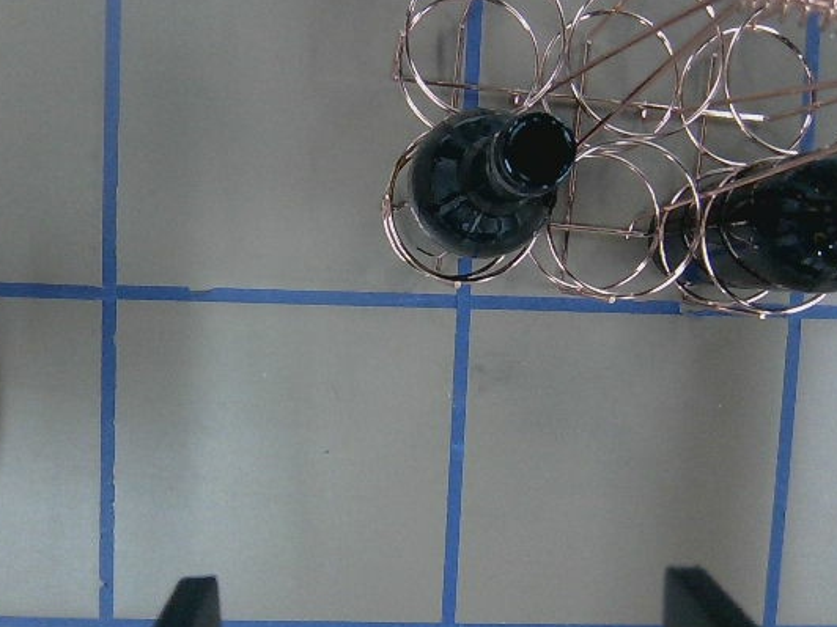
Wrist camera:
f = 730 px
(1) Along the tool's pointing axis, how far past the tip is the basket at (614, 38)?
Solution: 36.0 centimeters
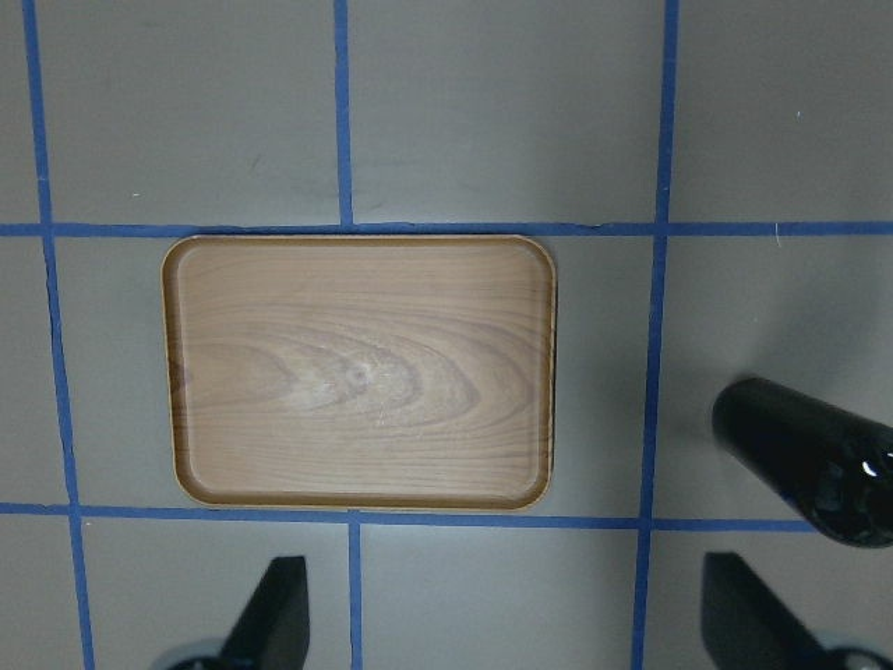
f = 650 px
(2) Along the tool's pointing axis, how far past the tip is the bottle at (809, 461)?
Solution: 21.1 centimeters
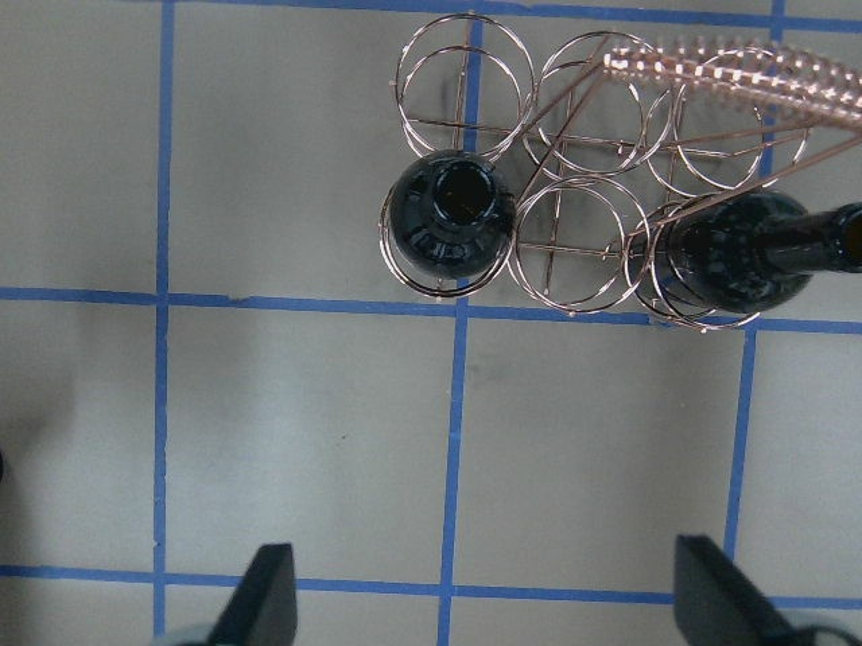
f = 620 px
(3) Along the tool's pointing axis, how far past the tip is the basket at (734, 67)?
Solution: 3.3 centimeters
